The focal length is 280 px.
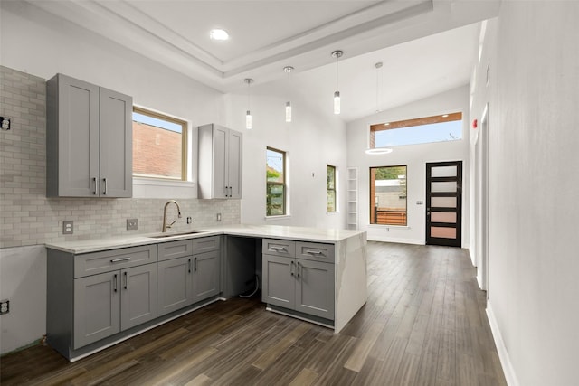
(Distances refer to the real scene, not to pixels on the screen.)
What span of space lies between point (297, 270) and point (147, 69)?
2.99 metres

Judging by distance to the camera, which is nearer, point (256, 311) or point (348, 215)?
point (256, 311)

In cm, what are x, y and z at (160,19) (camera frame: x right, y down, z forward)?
(-133, -179, 285)

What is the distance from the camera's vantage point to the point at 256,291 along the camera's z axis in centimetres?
379

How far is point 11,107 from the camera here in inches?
91.7

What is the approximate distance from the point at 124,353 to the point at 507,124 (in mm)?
3595

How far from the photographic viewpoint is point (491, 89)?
9.76ft

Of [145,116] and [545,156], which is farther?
[145,116]

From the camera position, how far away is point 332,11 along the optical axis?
276cm

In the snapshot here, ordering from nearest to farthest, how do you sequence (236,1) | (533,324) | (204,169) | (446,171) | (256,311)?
(533,324)
(236,1)
(256,311)
(204,169)
(446,171)

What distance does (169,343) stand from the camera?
247 centimetres

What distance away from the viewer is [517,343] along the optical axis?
5.96 ft

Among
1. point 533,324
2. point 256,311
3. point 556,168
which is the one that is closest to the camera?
point 556,168

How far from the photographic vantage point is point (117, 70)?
3.06 metres

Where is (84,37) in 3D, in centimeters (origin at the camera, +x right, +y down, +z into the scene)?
(-208, -158, 280)

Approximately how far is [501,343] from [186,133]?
4141 mm

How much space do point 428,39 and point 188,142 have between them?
14.3ft

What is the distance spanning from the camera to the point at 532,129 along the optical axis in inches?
57.9

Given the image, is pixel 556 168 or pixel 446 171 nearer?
pixel 556 168

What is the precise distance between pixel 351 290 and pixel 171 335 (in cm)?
185

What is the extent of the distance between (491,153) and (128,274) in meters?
3.80

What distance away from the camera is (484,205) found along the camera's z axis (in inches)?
151

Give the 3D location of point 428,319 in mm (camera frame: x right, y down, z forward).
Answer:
(1494, 1362, 2965)
